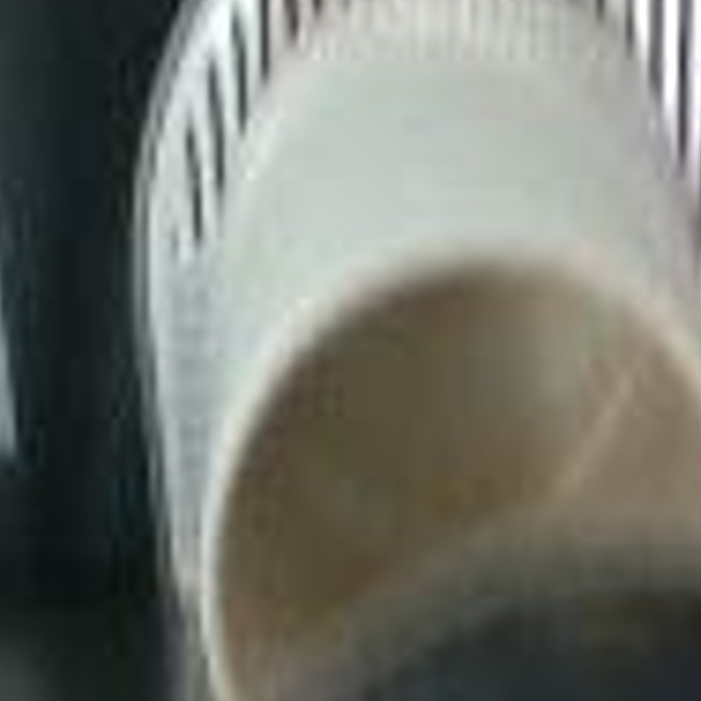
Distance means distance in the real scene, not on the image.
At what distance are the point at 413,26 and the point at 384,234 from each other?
0.222 feet

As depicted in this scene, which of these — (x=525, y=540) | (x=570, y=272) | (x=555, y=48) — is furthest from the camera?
(x=525, y=540)

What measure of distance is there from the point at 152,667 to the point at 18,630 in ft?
0.12

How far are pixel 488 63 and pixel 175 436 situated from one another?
4.10 inches

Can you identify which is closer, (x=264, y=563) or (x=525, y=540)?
(x=264, y=563)

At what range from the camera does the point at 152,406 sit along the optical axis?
419 mm

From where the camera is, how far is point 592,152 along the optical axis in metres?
0.33

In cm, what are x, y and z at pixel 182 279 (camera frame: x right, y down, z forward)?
(-3.7, -1.0, 39.9)

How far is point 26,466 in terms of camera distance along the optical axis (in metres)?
0.44

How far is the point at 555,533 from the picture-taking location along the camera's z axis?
1.298 feet

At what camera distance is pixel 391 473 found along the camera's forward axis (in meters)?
0.40

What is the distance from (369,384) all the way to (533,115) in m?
0.08

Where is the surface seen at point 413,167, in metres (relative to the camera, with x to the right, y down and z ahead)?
(0.011, -0.021, 0.321)

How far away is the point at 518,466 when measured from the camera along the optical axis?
402mm

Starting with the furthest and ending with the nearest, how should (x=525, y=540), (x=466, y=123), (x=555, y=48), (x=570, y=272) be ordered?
1. (x=525, y=540)
2. (x=555, y=48)
3. (x=466, y=123)
4. (x=570, y=272)

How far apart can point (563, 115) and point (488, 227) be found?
4.8 centimetres

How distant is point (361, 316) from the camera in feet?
1.31

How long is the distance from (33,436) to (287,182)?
0.367 ft

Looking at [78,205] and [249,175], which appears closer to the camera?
[249,175]

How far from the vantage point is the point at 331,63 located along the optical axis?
368mm

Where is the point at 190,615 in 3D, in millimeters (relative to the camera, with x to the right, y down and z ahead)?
(-38, 41, 426)

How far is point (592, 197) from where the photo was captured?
31.7 centimetres

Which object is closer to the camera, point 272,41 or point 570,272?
point 570,272
